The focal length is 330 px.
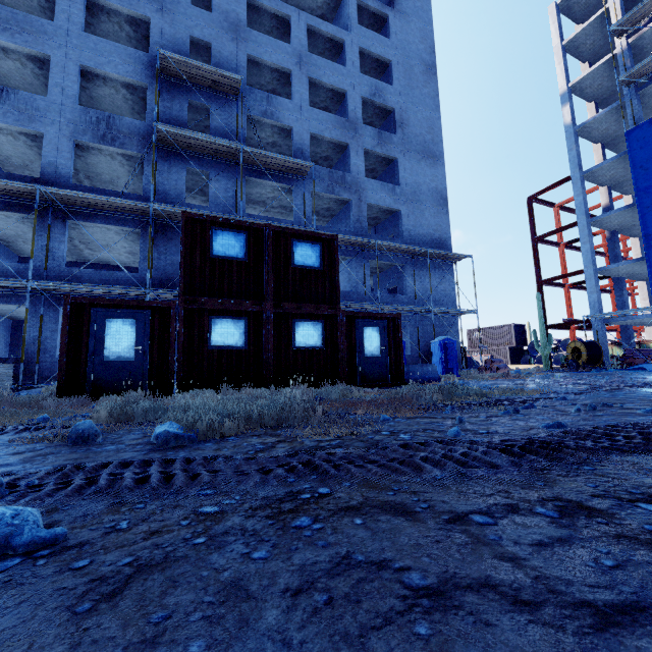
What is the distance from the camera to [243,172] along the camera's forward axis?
18.6 meters

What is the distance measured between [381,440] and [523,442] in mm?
1134

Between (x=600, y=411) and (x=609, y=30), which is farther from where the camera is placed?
(x=609, y=30)

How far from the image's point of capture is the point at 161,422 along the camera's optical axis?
4.53 metres

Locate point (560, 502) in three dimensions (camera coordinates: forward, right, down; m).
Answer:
(1.56, 1.12, 0.85)

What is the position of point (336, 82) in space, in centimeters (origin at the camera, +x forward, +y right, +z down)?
(2225, 73, -1665)

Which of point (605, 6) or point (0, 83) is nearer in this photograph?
point (0, 83)

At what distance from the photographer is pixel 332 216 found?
24.9 m

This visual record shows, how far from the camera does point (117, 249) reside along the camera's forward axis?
19.6 meters

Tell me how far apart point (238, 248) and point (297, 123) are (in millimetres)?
14993

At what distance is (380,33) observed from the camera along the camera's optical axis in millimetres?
27016

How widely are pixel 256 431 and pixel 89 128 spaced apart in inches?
756

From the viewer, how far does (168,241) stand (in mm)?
16438

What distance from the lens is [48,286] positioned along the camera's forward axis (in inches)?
502

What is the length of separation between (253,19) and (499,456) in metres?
29.9

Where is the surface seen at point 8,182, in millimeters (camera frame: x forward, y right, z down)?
(12836, -12495, -5636)

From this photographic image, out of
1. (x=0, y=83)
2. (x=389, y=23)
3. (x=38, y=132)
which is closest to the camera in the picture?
(x=38, y=132)

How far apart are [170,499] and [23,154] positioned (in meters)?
23.4

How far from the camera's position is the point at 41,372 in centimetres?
1368

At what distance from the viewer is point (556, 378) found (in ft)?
46.3

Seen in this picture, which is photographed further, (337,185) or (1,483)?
(337,185)

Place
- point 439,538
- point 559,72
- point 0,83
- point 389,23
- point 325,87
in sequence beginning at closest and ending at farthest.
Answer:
point 439,538 → point 0,83 → point 325,87 → point 389,23 → point 559,72

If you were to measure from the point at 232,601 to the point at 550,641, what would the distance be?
2.73ft
